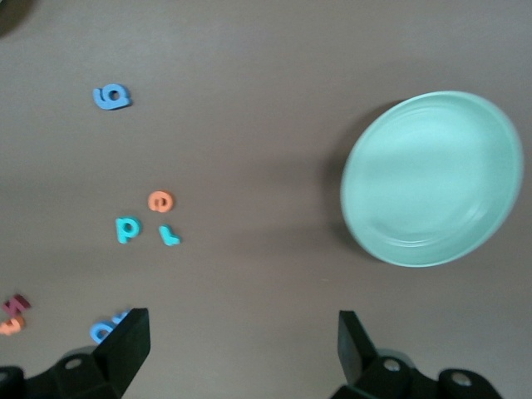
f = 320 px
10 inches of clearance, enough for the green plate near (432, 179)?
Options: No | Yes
Yes
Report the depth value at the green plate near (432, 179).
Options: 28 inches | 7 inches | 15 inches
15 inches
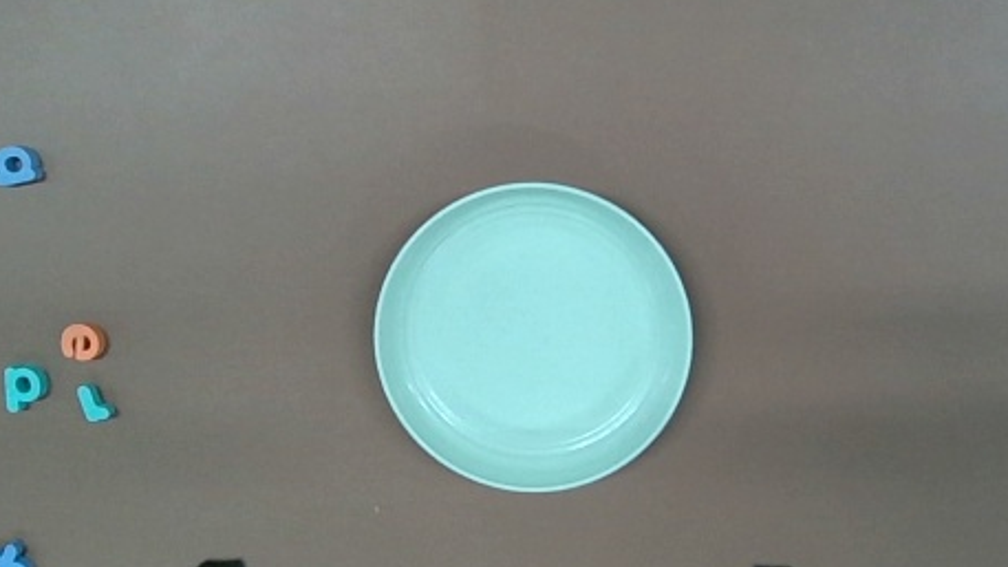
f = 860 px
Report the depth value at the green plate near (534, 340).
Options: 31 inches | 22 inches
22 inches
